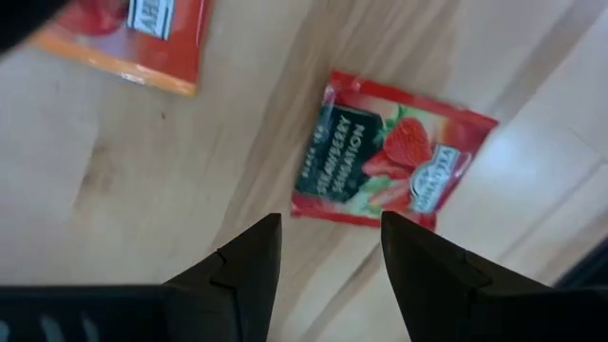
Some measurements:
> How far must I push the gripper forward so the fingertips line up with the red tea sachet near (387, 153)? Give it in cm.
Around 3.5 cm.
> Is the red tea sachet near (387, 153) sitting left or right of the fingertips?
Right.
